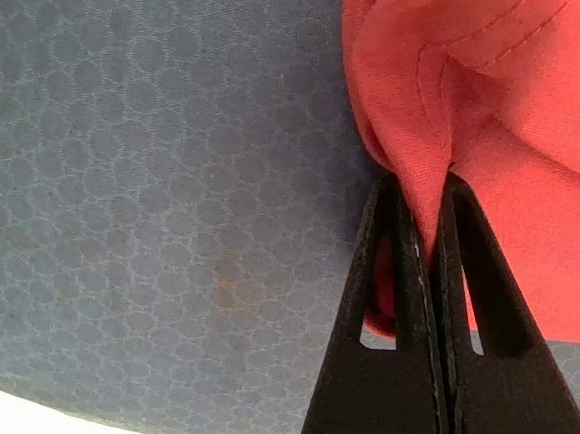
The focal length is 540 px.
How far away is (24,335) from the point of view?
6.07 inches

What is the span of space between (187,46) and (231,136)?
0.02 metres

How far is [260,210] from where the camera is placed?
127mm

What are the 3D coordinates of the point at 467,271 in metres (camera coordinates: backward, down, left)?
(-0.102, 0.011, -0.034)

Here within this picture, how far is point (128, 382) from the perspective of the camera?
159 millimetres

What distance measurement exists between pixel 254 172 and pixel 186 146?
0.02 metres

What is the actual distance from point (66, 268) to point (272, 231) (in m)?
0.05

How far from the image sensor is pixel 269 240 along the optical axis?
130 millimetres

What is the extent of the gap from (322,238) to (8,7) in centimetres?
8.5

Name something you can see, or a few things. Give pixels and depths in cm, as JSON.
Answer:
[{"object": "slate-blue sheet", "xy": [113, 172], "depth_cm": 12.8}]

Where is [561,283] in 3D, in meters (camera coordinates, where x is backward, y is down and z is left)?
(-0.133, 0.018, -0.070)

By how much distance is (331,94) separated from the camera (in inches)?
4.58

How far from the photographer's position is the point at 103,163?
0.13m

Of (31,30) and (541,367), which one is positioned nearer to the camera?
(541,367)

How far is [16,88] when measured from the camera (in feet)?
0.42

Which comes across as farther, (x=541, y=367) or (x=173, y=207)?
(x=173, y=207)

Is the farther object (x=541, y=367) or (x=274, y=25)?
(x=274, y=25)

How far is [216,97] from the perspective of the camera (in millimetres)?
118
